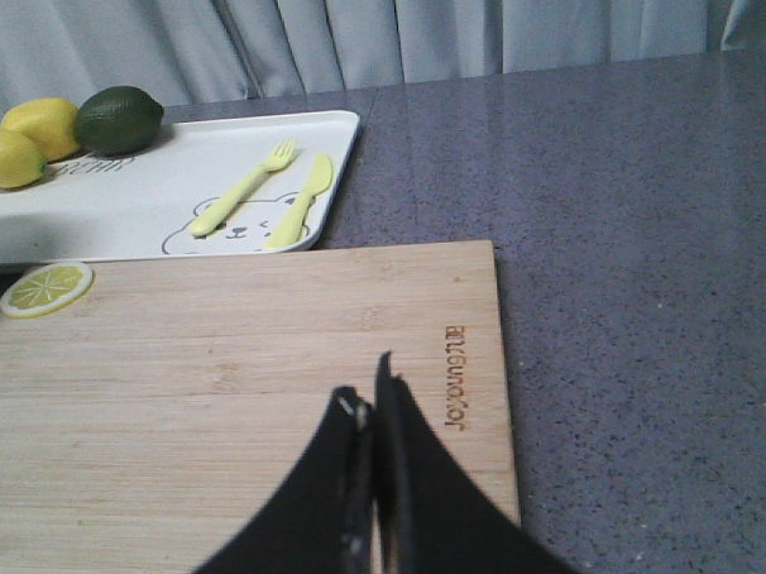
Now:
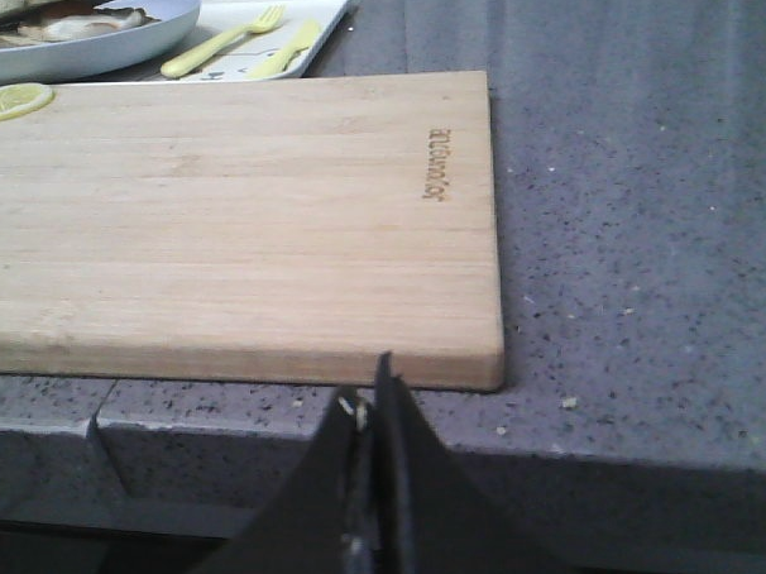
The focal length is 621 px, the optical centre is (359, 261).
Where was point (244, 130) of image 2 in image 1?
[275, 327]
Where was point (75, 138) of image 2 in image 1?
[120, 339]
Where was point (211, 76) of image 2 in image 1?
[235, 233]
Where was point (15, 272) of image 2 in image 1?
[88, 528]
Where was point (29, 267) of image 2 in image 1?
[100, 521]
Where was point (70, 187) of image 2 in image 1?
[123, 410]
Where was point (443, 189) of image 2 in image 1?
[463, 412]
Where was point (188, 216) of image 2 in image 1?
[235, 451]
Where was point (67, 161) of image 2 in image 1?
[117, 372]
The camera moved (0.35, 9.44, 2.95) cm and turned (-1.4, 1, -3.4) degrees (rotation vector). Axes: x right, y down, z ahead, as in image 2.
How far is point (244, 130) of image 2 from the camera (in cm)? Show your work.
In image 1: (275, 327)
Lens distortion: small
Corrected for the turn = (275, 327) rotated by (1.4, -1, 3.4) degrees = (261, 306)
Disparity in y = 306 - 130 = 176 px
Pixels from centre = 306 - 261 = 45 px
Depth = (focal length * move down - pixels from centre * move ahead) / disparity = (621 * 9.44 - 45 * 2.95) / 176 = (5862.24 - 132.75) / 176 = 5729.49 / 176 = 32.6 cm
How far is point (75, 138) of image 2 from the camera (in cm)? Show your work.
In image 1: (120, 339)
Lens distortion: small
Corrected for the turn = (120, 339) rotated by (1.4, -1, 3.4) degrees = (104, 309)
Disparity in y = 309 - 138 = 171 px
Pixels from centre = 309 - 261 = 48 px
Depth = (focal length * move down - pixels from centre * move ahead) / disparity = (621 * 9.44 - 48 * 2.95) / 171 = (5862.24 - 141.6) / 171 = 5720.64 / 171 = 33.5 cm
